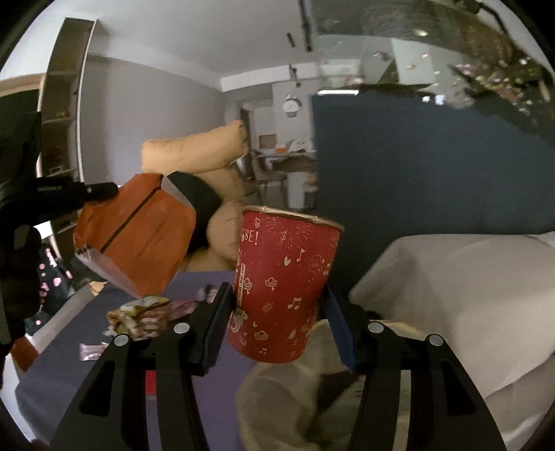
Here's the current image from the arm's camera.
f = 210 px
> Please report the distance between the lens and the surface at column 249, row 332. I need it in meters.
0.104 m.
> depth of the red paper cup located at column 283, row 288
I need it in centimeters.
9.8 cm.
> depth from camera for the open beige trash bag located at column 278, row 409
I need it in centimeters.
20.9 cm.
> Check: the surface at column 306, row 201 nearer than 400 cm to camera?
Yes.
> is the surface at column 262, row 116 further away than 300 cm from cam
Yes.
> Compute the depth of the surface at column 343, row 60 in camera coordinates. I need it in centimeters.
292.4 cm.
